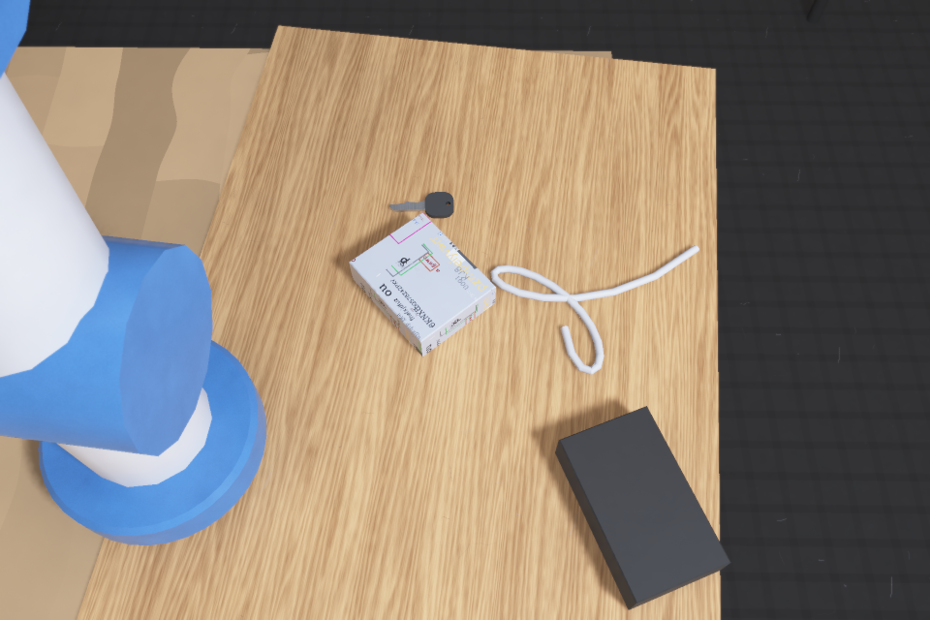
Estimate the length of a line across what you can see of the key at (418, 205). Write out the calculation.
Real size ≈ 5.0 cm
Edge pixels: (390, 205), (453, 205)
Size in the image = 453 - 390 = 63 px
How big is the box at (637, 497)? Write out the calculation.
Real size ≈ 11.1 cm
Edge pixels: (603, 422), (680, 588)
Size in the image = √((680 - 603)² + (588 - 422)²) = 183 px
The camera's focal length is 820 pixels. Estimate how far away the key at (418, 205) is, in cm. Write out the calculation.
Distance from the camera = focal length · real size / size in the image = 820 · 5.0 / 63 = 65.1 cm
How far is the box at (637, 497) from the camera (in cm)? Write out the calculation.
Distance from the camera = focal length · real size / size in the image = 820 · 11.1 / 183 = 49.7 cm
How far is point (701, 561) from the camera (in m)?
0.503
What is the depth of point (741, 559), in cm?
130.1
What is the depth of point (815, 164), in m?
1.672
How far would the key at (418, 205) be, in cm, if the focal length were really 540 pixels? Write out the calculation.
Distance from the camera = focal length · real size / size in the image = 540 · 5.0 / 63 = 42.9 cm
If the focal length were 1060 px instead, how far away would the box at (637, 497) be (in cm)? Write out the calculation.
Distance from the camera = focal length · real size / size in the image = 1060 · 11.1 / 183 = 64.3 cm
